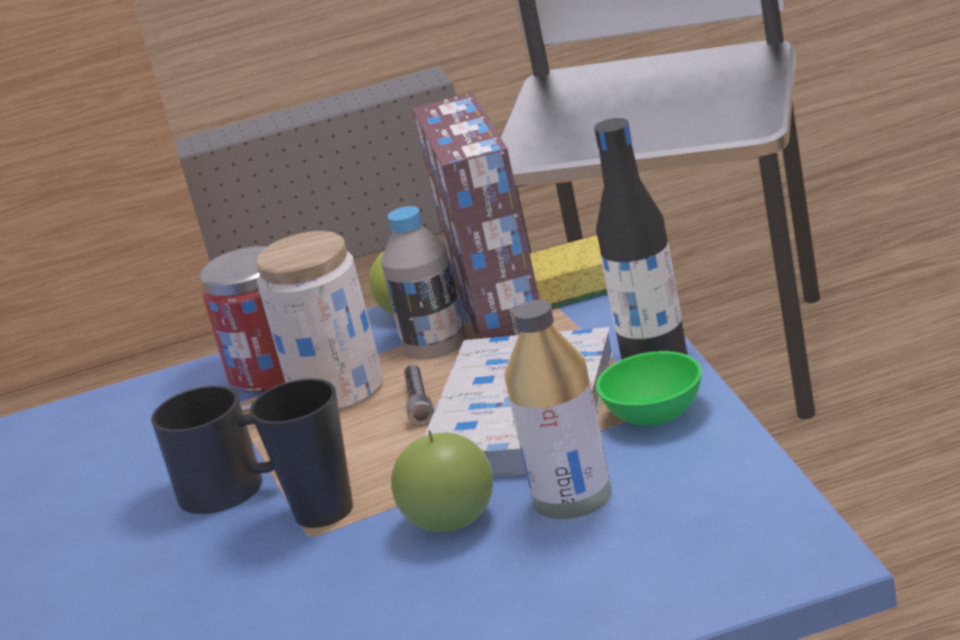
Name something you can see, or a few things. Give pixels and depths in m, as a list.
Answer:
- box (477, 212): 1.714 m
- jar (319, 314): 1.691 m

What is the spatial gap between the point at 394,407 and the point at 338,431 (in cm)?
18.8

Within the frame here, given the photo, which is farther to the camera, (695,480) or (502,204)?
(502,204)

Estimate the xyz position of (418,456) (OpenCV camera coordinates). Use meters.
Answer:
(-0.049, 0.108, 1.487)

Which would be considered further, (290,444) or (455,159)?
(455,159)

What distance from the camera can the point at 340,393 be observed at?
5.664 ft

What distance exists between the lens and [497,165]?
1700mm

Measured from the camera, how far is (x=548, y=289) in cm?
182.5

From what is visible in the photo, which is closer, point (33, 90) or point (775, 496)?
point (775, 496)

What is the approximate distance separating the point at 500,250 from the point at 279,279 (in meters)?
0.21

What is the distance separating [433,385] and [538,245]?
6.159 feet

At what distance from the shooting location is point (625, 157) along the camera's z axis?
5.246 feet

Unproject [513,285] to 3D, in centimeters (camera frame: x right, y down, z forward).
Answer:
(3.1, -3.2, 175.0)

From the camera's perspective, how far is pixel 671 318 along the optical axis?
1.66 metres

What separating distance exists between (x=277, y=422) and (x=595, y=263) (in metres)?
0.44

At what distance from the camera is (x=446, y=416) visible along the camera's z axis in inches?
64.35

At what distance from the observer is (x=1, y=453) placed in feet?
5.92

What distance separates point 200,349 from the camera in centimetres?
350.0
